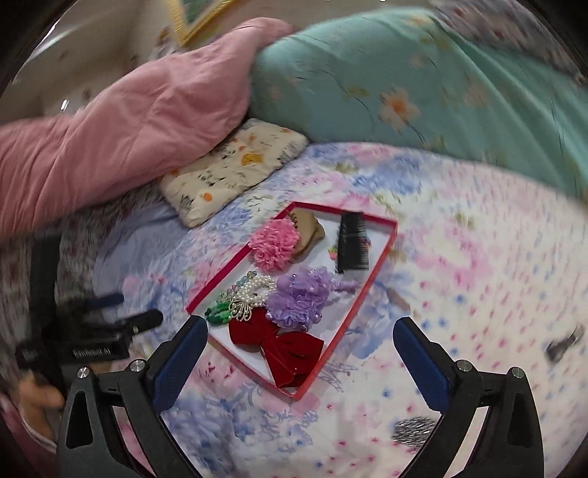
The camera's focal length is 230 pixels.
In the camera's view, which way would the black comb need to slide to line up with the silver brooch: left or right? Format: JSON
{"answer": "left"}

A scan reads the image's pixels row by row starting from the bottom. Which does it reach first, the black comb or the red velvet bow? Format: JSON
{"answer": "the red velvet bow"}

